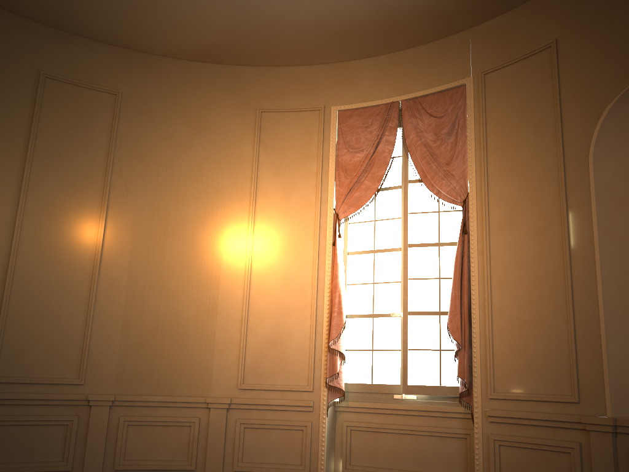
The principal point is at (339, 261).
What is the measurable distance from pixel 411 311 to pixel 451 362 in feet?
1.82

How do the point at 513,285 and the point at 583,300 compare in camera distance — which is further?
the point at 513,285

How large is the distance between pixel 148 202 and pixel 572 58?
12.9ft

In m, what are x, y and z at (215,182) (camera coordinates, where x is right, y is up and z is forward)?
(-1.23, 0.78, 5.41)

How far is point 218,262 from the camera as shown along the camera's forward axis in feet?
17.2

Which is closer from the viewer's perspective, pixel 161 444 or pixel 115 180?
pixel 161 444

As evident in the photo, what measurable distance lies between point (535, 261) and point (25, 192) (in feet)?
14.3

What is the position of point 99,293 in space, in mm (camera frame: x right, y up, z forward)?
(-2183, -293, 4946)

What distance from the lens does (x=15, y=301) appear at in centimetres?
463

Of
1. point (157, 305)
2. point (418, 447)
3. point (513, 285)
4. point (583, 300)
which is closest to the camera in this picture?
point (583, 300)

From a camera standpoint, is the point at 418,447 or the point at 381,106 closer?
the point at 418,447

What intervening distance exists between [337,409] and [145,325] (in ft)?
6.34

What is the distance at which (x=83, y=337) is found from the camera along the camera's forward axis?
4.83m

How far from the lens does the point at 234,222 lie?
5333 millimetres

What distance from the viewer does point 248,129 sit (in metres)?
5.56

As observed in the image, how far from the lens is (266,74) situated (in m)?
5.69

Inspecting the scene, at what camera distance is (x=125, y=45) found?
5.43 metres

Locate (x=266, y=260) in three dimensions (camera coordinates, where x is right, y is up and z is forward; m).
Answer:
(-0.71, 0.01, 5.25)

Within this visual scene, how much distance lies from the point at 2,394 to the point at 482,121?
4.60 m

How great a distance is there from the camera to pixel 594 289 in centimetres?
378

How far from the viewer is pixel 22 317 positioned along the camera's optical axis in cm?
464

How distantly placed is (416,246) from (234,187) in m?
1.89

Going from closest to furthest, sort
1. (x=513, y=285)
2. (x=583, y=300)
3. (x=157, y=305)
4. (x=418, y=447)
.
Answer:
(x=583, y=300) → (x=513, y=285) → (x=418, y=447) → (x=157, y=305)
